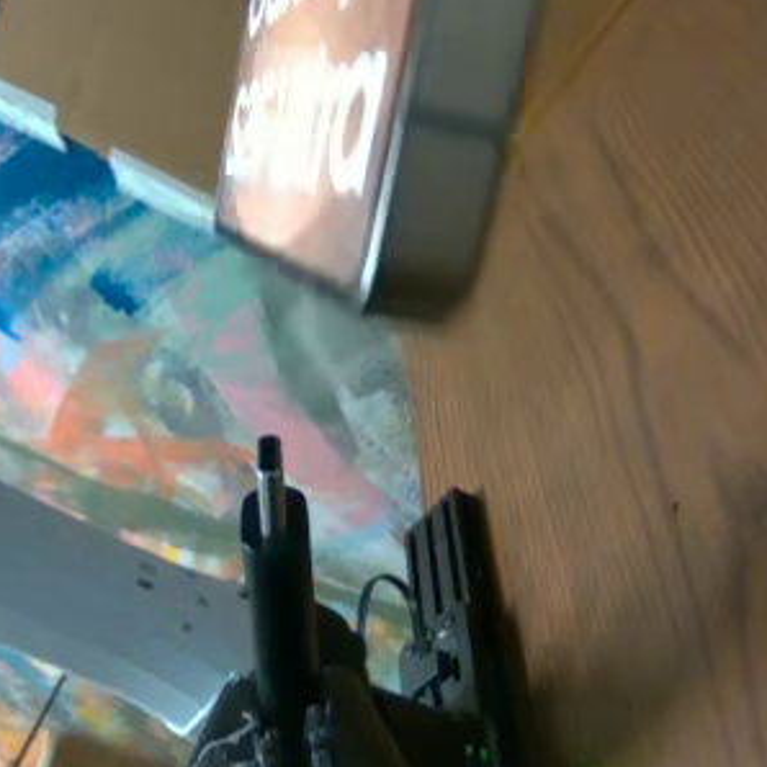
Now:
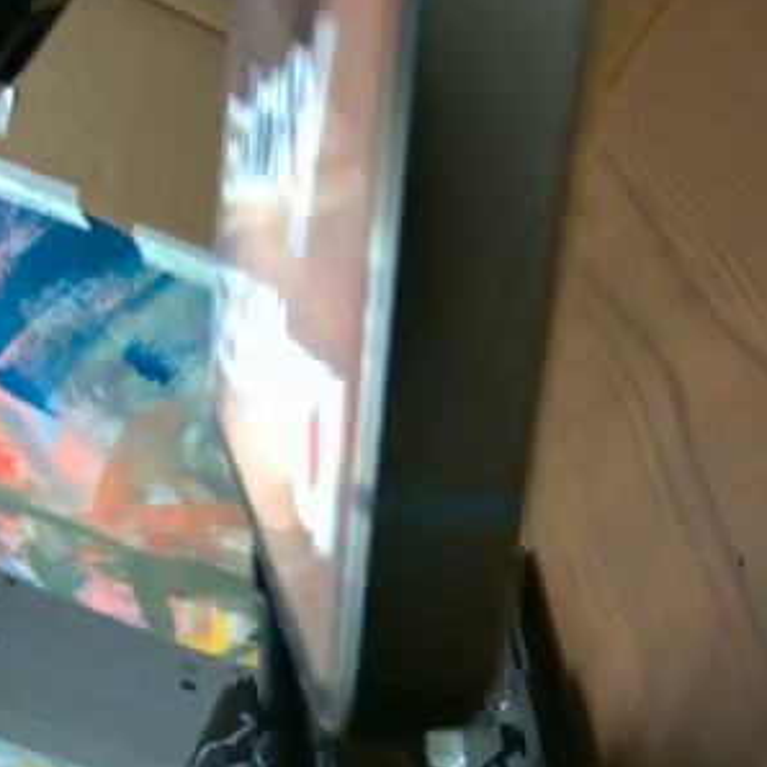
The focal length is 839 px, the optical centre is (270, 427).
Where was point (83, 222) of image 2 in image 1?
[59, 142]
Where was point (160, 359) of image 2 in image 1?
[128, 288]
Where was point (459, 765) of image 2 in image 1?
[394, 683]
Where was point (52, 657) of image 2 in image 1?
[13, 549]
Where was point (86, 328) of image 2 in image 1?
[54, 251]
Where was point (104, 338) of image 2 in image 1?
[72, 263]
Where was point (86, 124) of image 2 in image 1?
[69, 40]
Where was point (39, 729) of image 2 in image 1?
out of view
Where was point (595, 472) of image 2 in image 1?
[547, 421]
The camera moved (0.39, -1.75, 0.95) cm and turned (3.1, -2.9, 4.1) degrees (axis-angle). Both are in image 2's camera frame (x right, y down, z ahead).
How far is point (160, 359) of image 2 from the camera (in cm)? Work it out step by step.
In image 1: (128, 288)
Lens distortion: small
Without the rotation = (128, 288) rotated by (-3.1, 2.9, -4.1) degrees = (164, 344)
Disparity in y = 344 - 359 = -15 px
Pixels from centre = 344 - 427 = -83 px
Depth = (focal length · move down - pixels from centre · move ahead) / disparity = (839 · (-1.75) - (-83) · 0.95) / (-15) = (-1468.25 - (-78.85)) / (-15) = -1389.4 / (-15) = 92.6 cm
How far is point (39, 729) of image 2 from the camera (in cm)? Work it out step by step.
In image 1: out of view, so can't triangulate
Depth by eye ≈ 33.1 cm
